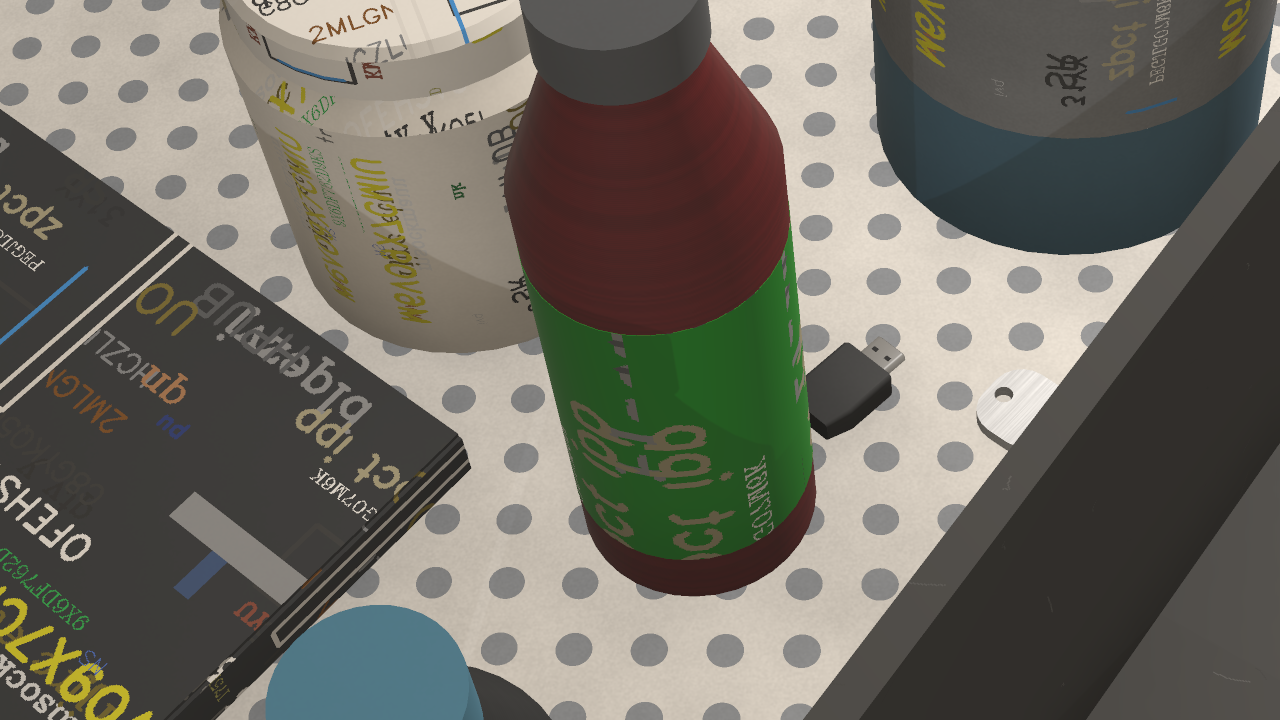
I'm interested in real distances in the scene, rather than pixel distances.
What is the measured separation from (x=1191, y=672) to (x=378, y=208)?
0.187 m

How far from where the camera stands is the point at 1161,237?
0.529 m

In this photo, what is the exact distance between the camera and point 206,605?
0.486 m

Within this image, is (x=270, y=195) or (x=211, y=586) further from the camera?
(x=270, y=195)

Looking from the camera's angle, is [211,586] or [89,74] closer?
[211,586]

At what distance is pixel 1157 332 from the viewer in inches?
14.69

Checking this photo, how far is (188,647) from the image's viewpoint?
48.1 cm

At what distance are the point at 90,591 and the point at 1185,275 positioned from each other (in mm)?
240

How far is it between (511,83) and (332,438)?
0.300 feet

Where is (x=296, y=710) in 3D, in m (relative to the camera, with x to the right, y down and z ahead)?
(-0.050, 0.051, 0.343)

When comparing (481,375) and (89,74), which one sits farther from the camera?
(89,74)

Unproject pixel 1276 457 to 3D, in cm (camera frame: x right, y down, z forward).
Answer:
(13.1, 2.0, 49.0)

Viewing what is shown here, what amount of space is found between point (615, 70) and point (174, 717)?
178 millimetres

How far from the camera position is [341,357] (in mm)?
519

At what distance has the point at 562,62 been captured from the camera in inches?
14.78

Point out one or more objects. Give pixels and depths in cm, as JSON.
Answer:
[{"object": "bottle", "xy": [663, 292], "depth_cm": 40.5}]

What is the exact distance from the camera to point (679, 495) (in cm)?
45.7

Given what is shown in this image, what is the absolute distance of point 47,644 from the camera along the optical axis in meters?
0.485
